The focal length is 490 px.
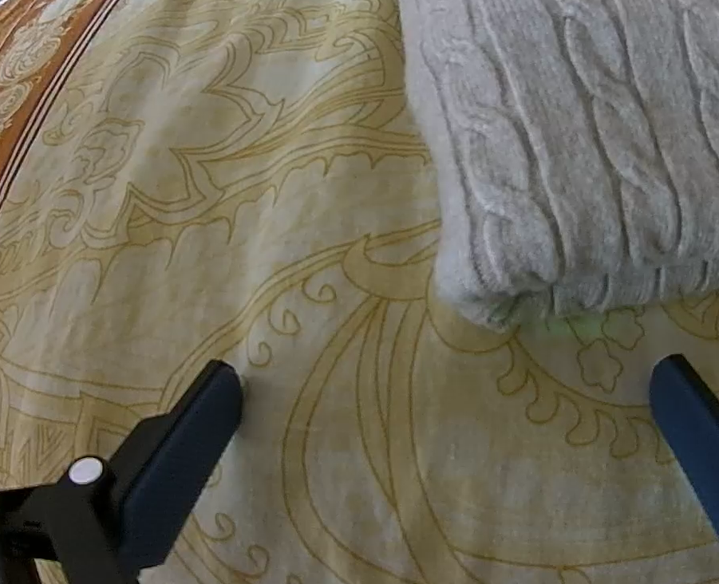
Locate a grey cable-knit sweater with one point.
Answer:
(675, 77)

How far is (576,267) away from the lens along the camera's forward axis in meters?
0.087

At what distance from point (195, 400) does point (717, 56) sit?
13.9 cm

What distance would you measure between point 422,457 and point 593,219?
2.57 inches

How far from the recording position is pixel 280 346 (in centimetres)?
12.3

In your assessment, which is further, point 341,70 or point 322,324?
point 341,70

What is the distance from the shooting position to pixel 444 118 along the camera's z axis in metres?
0.097

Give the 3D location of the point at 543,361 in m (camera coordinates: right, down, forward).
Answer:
(0.044, 0.018, 0.113)

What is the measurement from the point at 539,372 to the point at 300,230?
0.074 metres

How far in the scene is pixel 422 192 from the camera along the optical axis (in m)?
0.134

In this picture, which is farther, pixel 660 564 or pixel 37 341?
pixel 37 341

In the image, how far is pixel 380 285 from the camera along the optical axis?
12.6 centimetres

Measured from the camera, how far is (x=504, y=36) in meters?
0.090

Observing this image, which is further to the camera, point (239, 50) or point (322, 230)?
point (239, 50)

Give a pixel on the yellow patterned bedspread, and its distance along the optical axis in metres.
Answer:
(212,189), 0.147 metres

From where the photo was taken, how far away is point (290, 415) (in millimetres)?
116

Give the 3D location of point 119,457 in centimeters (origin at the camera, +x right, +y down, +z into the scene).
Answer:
(-4.5, 3.1, 7.9)

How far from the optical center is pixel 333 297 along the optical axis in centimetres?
12.6

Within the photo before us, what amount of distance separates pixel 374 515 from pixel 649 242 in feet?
0.280
